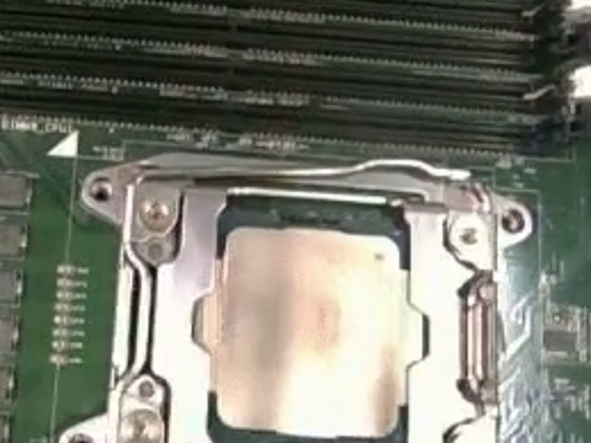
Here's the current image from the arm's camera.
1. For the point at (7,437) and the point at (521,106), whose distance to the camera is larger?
The point at (521,106).
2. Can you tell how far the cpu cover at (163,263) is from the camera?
About 19.7 centimetres.
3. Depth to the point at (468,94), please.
About 21.8 centimetres.
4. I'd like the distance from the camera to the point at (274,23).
About 21.1 centimetres.
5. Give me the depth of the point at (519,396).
About 21.2 centimetres.
